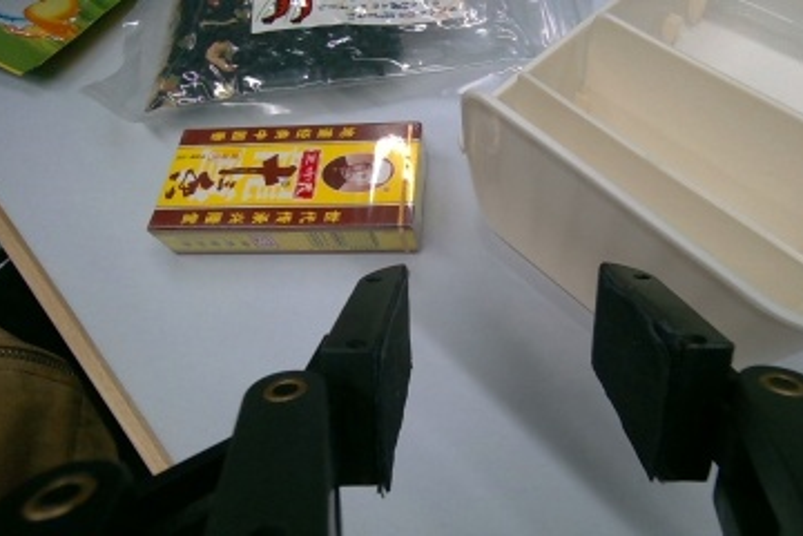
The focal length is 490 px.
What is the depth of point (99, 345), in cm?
21.6
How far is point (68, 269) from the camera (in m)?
0.235
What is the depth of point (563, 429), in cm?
18.5
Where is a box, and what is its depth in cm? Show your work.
Position in the image: (295, 186)
Edge pixels: (161, 187), (422, 187)
Apparent size = 422 − 161 = 261 px
Real size ≈ 12.1 cm
Depth = focal length × real size / apparent size = 490 × 12.1 / 261 = 22.7 cm
